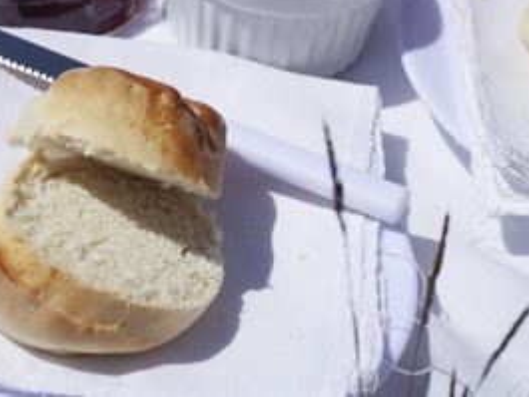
what is distance of the white ceramic ramekin at (x=276, y=6) to the camera
Report lengths in millimetres. Leave out the unit.
704
Say how far the scone on plate at (x=100, y=218) is from the butter knife at (x=240, y=134). Report lengths in millimetres. Leave out the unit.
68
What depth does the camera see the scone on plate at (x=100, y=218) at? Report lengths in millimetres. Leave out the unit.
631
How far is the butter knife at (x=240, y=134) from where the picture was taken? Report lengths in millimetres. Leave out the unit.
668
What's the depth of the surface at (x=498, y=50) in this frame? Report lengths in millimetres. Leave out the unit.
725
